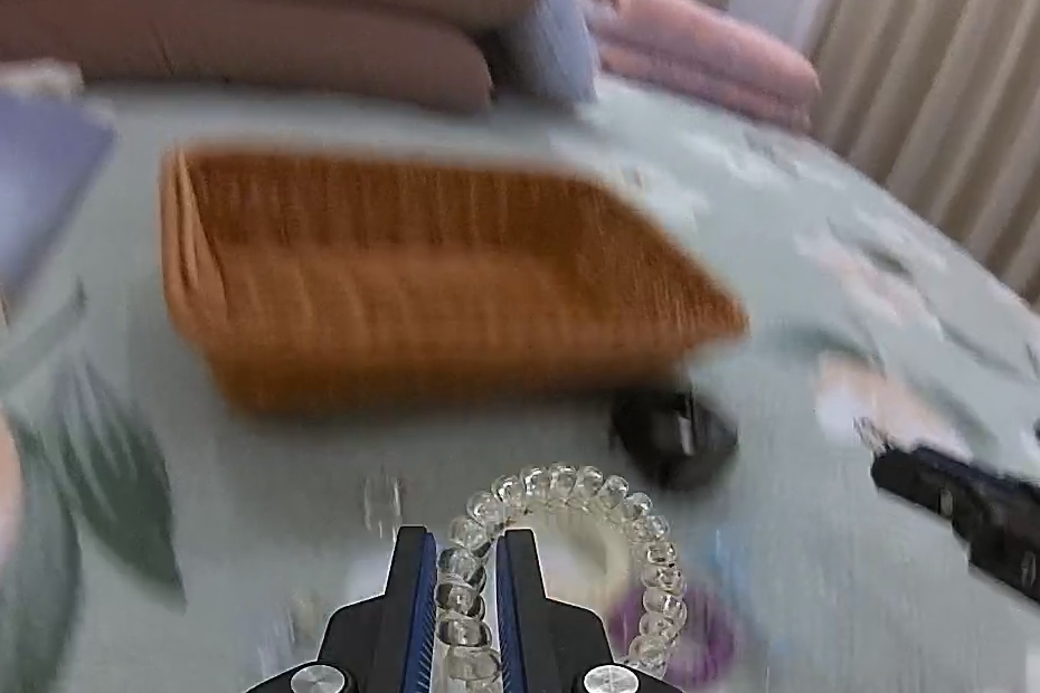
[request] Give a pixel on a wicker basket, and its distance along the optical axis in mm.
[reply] 431,275, 393 millimetres
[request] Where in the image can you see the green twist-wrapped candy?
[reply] I can't see the green twist-wrapped candy here.
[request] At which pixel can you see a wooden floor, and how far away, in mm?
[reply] I don't see a wooden floor.
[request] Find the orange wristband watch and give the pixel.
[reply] I can't tell, because I don't see any orange wristband watch.
